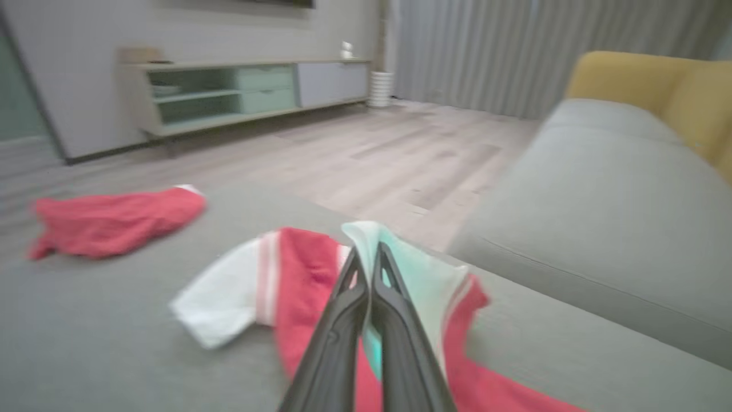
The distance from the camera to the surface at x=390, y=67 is 3509 mm.
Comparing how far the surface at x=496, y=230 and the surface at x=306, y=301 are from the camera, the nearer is the surface at x=306, y=301.
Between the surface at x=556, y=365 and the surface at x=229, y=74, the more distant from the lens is the surface at x=229, y=74.
